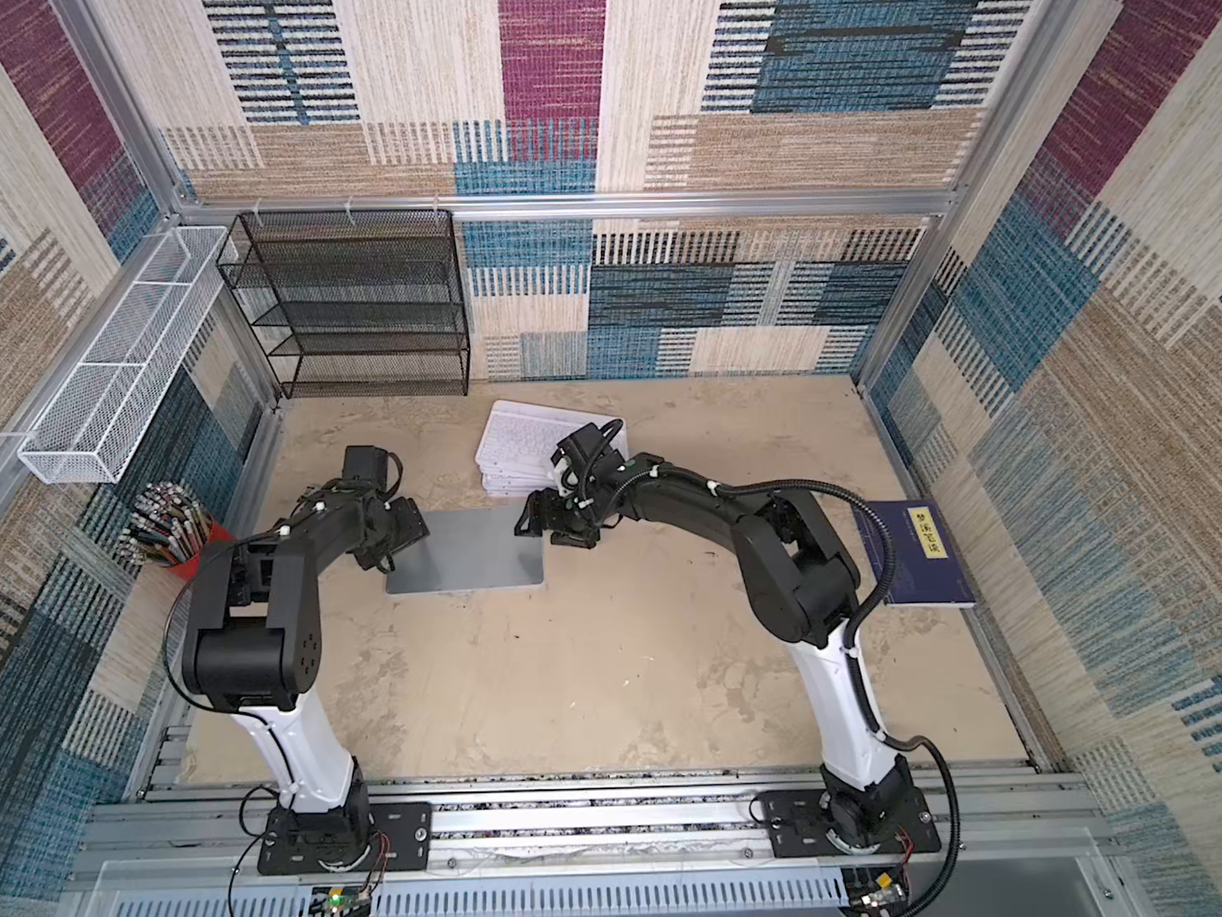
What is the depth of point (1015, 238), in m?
0.864
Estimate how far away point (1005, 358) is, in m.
0.894
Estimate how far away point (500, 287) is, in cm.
110.3
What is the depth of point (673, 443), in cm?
113.9
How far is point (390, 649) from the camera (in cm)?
90.1
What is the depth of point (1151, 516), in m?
0.681
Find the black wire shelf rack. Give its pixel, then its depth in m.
(338, 302), 1.120 m
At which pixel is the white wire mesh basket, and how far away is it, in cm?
(99, 412), 73.4 cm
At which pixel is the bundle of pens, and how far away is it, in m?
(169, 524), 0.834 m
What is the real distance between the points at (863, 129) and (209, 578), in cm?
100.0
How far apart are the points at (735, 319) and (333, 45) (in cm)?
78.3
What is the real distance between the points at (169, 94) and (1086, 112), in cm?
116.1
